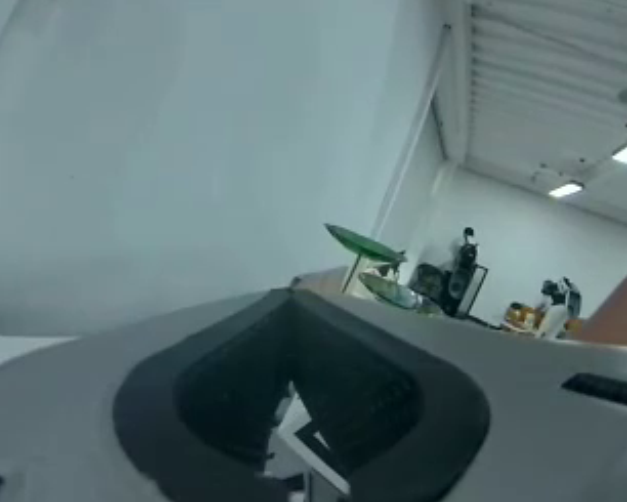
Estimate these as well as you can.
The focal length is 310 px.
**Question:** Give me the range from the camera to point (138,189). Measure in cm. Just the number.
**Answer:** 49.5

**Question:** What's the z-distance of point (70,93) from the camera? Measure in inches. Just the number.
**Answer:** 12.3

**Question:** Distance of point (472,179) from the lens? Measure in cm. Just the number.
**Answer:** 535.3

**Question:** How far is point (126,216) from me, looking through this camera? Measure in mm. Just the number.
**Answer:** 502

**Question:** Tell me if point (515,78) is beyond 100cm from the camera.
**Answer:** Yep.

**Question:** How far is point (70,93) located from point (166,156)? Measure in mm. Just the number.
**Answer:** 209

